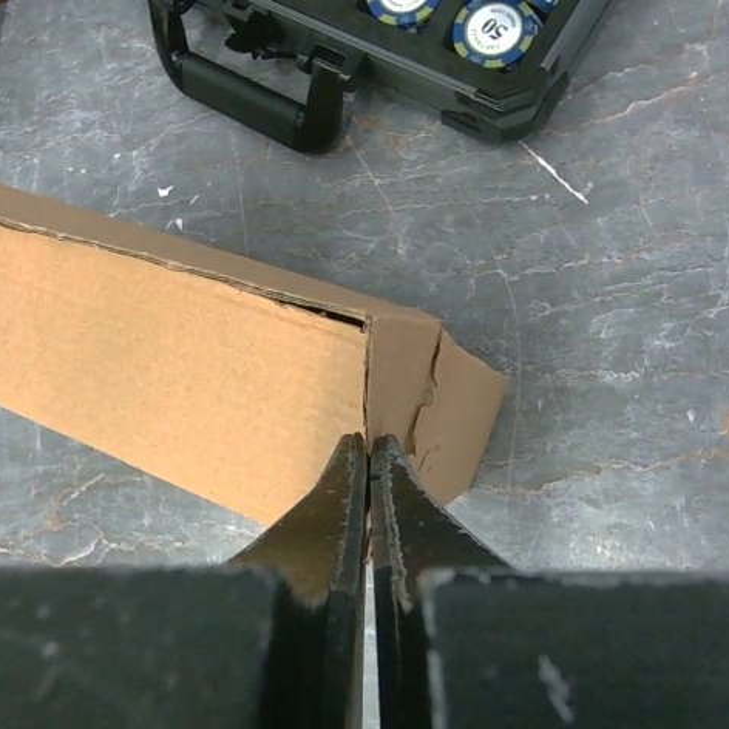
> From fingertips to the cardboard at <204, 362>, what's the distance? In inches, please. Round it.
2
> From fingertips to the black case at <328, 34>, what's the distance? In inches, please. Round it.
11
> From fingertips to the poker chip at <482, 34>, what's the distance? In inches, please. Round it.
10
